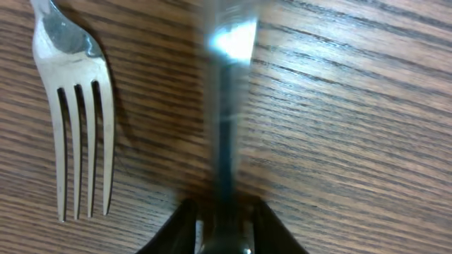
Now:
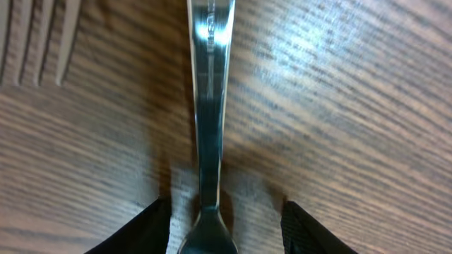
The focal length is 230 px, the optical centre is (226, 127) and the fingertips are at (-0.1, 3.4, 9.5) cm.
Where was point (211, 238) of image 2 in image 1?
out of view
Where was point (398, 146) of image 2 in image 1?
[404, 203]
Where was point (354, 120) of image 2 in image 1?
[355, 187]
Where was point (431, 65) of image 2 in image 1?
[415, 132]
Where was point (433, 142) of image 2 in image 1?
[439, 194]
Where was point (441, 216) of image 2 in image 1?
out of view
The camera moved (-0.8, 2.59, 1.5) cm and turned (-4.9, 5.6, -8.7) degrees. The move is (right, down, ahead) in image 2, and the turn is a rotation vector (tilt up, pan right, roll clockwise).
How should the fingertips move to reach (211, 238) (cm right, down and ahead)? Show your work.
Match in image 1: out of view, so can't triangulate
Estimated depth: about 8.7 cm
Right of the camera = (x - centre x) * depth / focal length = (211 - 226) * 8.7 / 230 = -0.6 cm
Down from the camera = (y - centre y) * depth / focal length = (238 - 127) * 8.7 / 230 = 4.2 cm
From the fingertips = (right, down, depth) - fingertips = (-0.6, 4.2, 8.7) - (-0.1, 3.4, 9.5) = (-0.5, 0.8, -0.8) cm
If I closed now, would that point be between the fingertips? yes
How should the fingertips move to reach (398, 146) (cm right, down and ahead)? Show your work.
Match in image 1: (404, 203)
Lens distortion: small
Without the rotation = (404, 203) rotated by (4.9, -5.6, 8.7) degrees = (356, 200)
Parallax in y = 200 - 146 = 54 px
Pixels from centre = 200 - 127 = 73 px
Depth = (focal length * move down - pixels from centre * move ahead) / parallax = (230 * 2.59 - 73 * 1.5) / 54 = (595.7 - 109.5) / 54 = 486.2 / 54 = 9.0 cm
Right of the camera = (x - centre x) * depth / focal length = (398 - 226) * 9.0 / 230 = 6.7 cm
Down from the camera = (y - centre y) * depth / focal length = (146 - 127) * 9.0 / 230 = 0.7 cm
From the fingertips = (right, down, depth) - fingertips = (6.7, 0.7, 9.0) - (-0.1, 3.4, 9.5) = (6.8, -2.7, -0.5) cm
If I closed now, would that point be between the fingertips? no
